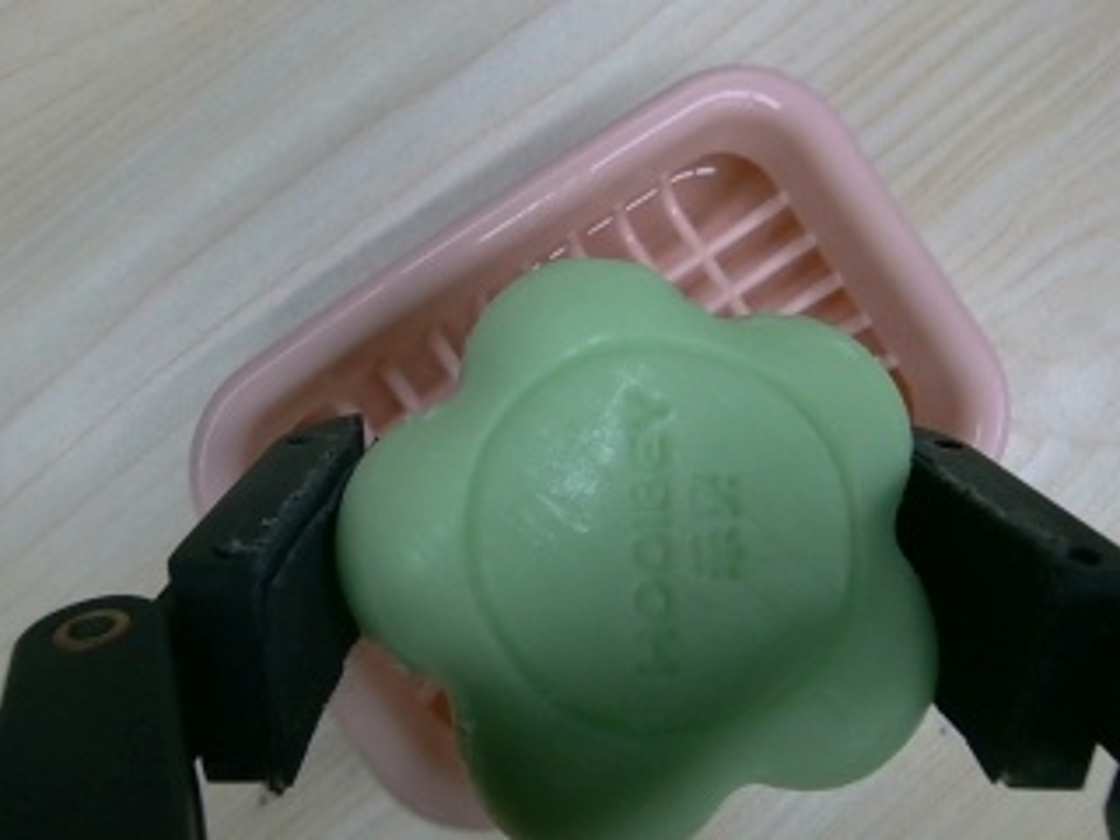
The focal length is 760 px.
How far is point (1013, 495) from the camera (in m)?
0.077
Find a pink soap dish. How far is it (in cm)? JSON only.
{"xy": [722, 190], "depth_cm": 14.7}
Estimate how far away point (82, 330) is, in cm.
15.0
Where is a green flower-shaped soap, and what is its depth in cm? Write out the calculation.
Pixel: (621, 558)
Edges: (343, 582), (892, 517)
Apparent size = √((892 - 343)² + (582 - 517)²) = 553 px
Actual size ≈ 5.7 cm
Depth = focal length · actual size / apparent size = 760 · 5.7 / 553 = 7.8 cm
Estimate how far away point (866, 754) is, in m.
0.077
